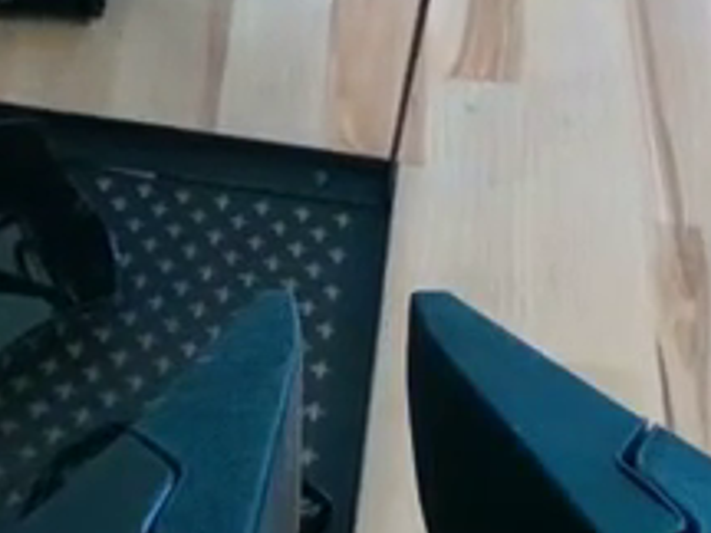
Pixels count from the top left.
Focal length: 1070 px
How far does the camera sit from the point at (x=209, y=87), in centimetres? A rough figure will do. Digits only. 45
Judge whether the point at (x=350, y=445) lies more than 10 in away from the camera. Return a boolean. True
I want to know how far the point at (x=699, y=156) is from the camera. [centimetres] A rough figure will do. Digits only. 45
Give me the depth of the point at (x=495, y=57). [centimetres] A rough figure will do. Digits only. 47
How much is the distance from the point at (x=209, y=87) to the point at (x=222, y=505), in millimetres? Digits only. 400
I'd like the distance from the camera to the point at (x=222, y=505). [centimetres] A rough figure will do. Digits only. 7
